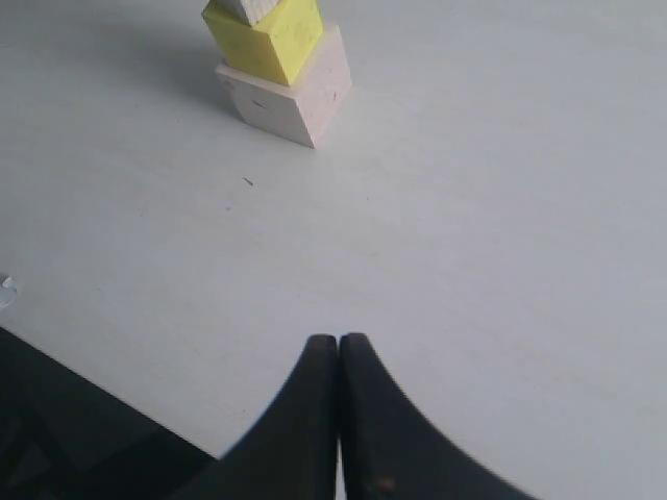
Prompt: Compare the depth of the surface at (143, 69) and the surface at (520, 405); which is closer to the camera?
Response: surface at (520, 405)

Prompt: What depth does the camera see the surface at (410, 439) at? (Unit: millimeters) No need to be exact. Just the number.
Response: 74

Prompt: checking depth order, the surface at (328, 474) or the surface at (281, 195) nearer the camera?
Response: surface at (328, 474)

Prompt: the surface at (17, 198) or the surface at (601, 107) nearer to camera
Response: surface at (601, 107)

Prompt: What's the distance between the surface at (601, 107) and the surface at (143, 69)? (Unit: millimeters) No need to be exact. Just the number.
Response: 459

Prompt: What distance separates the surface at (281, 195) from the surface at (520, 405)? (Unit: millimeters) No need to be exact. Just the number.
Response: 261

